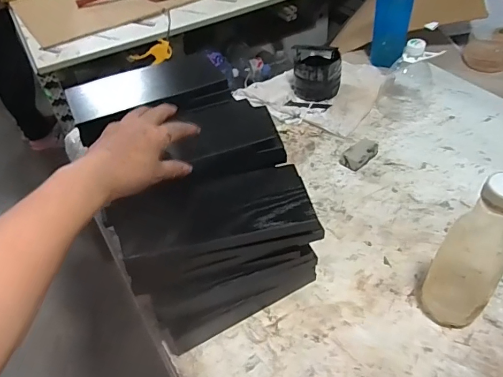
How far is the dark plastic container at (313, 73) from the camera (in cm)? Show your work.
Endpoints: (316, 46), (316, 101)
Physical size: about 12.4 cm
Apparent size = 101 - 46 = 55 px
Focal length: about 420 px
Depth = focal length * physical size / apparent size = 420 * 12.4 / 55 = 94.7 cm
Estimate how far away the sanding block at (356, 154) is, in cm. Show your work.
Endpoints: (344, 166), (375, 142)
Physical size: about 7.4 cm
Apparent size = sqrt((375 - 344)^2 + (166 - 142)^2) = 39 px
Depth = focal length * physical size / apparent size = 420 * 7.4 / 39 = 79.7 cm
